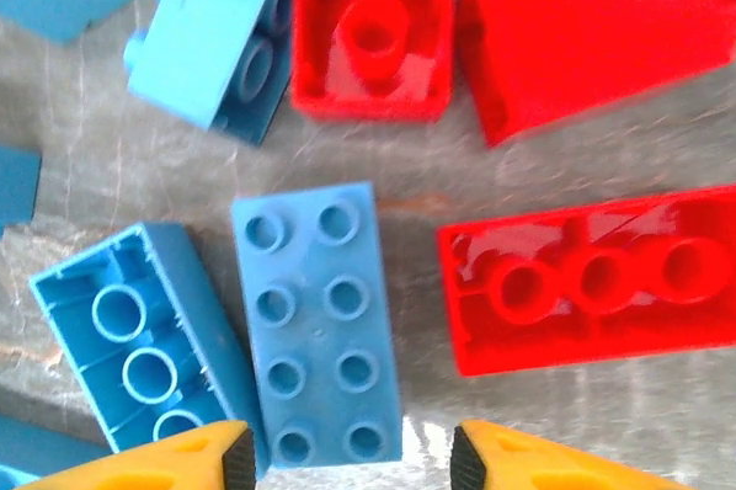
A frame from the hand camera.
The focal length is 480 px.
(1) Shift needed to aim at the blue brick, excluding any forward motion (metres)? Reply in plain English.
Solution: In the wrist camera view, aligning the jaws with the blue brick takes a move of 0.007 meters to the left and 0.013 meters up.
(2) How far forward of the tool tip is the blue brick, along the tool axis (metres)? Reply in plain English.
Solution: For the fingertips to be even with the blue brick, the arm must advance 0.020 meters.
